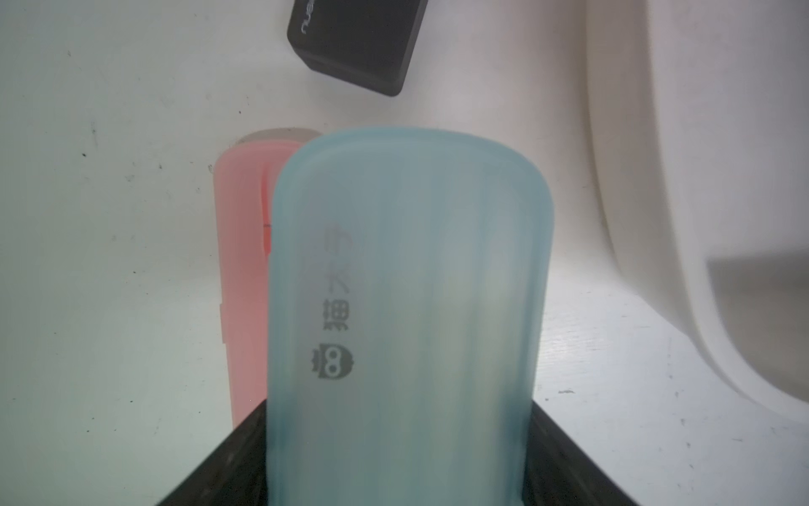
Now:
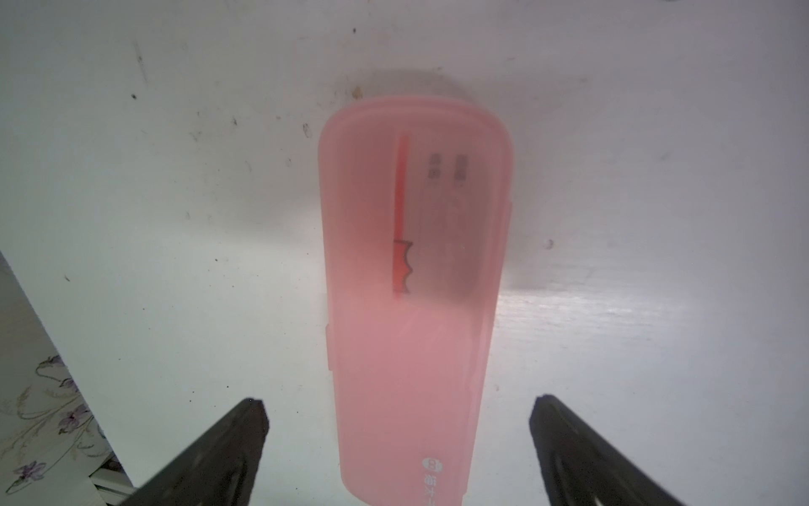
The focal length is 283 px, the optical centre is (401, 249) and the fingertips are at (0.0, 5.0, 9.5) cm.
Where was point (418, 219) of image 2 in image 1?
[277, 209]
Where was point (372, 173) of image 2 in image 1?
[248, 185]
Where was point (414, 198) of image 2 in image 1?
[274, 197]
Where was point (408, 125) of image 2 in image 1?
[269, 156]
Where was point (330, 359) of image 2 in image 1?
[224, 334]
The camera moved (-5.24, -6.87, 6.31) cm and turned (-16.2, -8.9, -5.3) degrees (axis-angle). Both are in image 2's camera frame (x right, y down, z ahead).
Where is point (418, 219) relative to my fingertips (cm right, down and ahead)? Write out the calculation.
Match in image 1: (277, 209)
Lens distortion: small
Corrected for the turn = (277, 209) rotated by (16.2, 8.9, 5.3) degrees = (326, 116)
Parallax in y = 116 - 219 = -103 px
Pixels from centre = 116 - 249 = -133 px
Depth = (focal length * move down - pixels from centre * move ahead) / parallax = (283 * (-6.87) - (-133) * 6.31) / (-103) = (-1944.21 - (-839.23)) / (-103) = -1104.98 / (-103) = 10.7 cm
Right of the camera = (x - centre x) * depth / focal length = (418 - 401) * 10.7 / 283 = 0.6 cm
Down from the camera = (y - centre y) * depth / focal length = (219 - 249) * 10.7 / 283 = -1.1 cm
From the fingertips = (right, down, depth) - fingertips = (0.6, -1.1, 10.7) - (0.0, 5.0, 9.5) = (0.6, -6.1, 1.2) cm
If I closed now, would that point be between the fingertips? no
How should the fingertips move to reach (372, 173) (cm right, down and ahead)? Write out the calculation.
Match in image 1: (248, 185)
Lens distortion: small
Corrected for the turn = (248, 185) rotated by (16.2, 8.9, 5.3) degrees = (298, 88)
Parallax in y = 88 - 173 = -85 px
Pixels from centre = 88 - 249 = -161 px
Depth = (focal length * move down - pixels from centre * move ahead) / parallax = (283 * (-6.87) - (-161) * 6.31) / (-85) = (-1944.21 - (-1015.91)) / (-85) = -928.3 / (-85) = 10.9 cm
Right of the camera ~ -1.1 cm
Down from the camera ~ -2.7 cm
From the fingertips = (right, down, depth) - fingertips = (-1.1, -2.7, 10.9) - (0.0, 5.0, 9.5) = (-1.1, -7.7, 1.4) cm
If I closed now, would that point be between the fingertips? no
